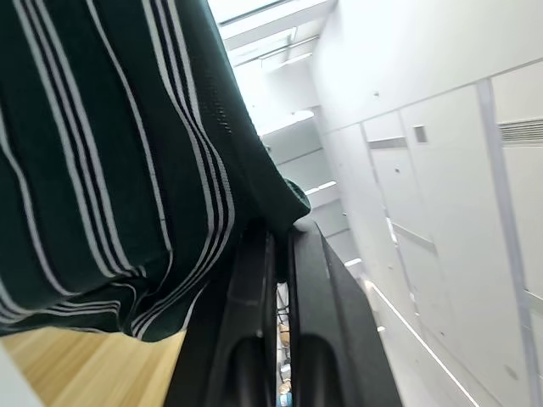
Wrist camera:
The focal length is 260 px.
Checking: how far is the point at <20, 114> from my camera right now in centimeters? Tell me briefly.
The depth is 7.7 centimeters.
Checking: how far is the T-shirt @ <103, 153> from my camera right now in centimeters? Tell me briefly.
The depth is 8.0 centimeters.
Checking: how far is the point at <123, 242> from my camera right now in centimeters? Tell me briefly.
The depth is 8.6 centimeters.
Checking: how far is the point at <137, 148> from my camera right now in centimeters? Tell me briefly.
The depth is 8.0 centimeters.
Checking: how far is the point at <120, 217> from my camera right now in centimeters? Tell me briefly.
The depth is 8.4 centimeters.
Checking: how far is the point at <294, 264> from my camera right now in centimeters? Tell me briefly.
The depth is 6.5 centimeters.
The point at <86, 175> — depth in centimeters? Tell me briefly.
It's about 8.0 centimeters away.
